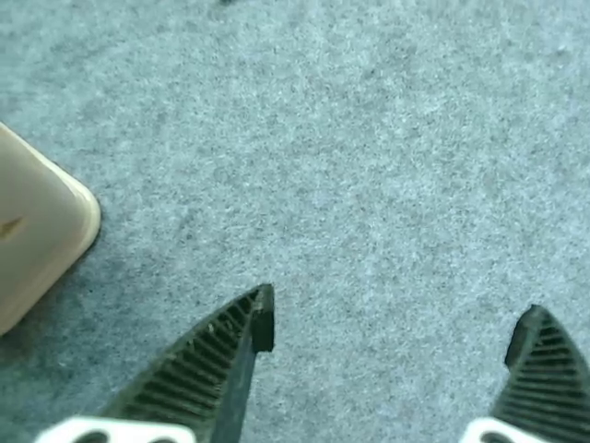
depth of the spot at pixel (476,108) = 216 mm
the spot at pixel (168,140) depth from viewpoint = 190 mm
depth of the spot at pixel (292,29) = 215 mm
